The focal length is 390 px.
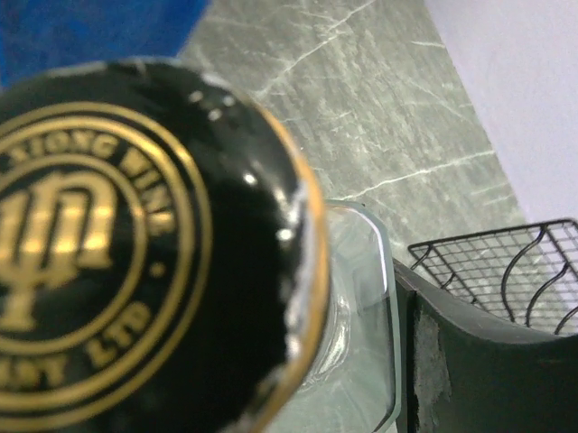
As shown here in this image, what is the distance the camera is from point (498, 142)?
49.8 centimetres

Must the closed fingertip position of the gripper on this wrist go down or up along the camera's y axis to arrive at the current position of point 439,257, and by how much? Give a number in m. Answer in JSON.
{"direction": "down", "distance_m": 0.025}

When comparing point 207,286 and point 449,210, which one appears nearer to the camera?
point 207,286

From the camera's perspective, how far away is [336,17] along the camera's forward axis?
1.266 ft

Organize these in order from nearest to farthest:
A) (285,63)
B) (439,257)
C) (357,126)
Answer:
(285,63), (357,126), (439,257)

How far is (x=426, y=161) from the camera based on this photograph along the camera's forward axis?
423 millimetres

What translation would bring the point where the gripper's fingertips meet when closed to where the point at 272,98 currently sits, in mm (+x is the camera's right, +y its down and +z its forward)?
(-13, -116, 178)

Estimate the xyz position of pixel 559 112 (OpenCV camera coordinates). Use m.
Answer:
(0.310, -0.120, 0.435)

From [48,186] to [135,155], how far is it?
0.01 m

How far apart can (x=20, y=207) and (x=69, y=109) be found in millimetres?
19

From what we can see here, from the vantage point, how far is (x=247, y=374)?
0.210 feet

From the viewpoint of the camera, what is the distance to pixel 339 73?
375mm

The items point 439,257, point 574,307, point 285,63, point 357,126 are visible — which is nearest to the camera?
point 285,63

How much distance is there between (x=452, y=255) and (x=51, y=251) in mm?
419

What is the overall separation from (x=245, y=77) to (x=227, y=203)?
0.27 metres

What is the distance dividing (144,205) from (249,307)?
0.02 meters

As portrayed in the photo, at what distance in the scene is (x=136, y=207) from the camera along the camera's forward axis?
0.213ft

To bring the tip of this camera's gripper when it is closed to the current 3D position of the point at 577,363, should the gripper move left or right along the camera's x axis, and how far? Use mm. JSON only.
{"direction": "right", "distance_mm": 35}

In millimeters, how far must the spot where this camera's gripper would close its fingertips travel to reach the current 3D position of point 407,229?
268

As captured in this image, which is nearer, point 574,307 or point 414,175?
point 414,175

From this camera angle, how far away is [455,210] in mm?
436

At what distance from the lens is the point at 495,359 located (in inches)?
2.43

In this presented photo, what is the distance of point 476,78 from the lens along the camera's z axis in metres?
0.48

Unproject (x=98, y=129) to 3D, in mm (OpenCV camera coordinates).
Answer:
(-33, -15, 69)

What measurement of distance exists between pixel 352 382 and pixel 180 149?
8.8 cm

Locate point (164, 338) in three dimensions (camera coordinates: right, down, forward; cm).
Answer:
(-1.9, 1.9, 6.1)
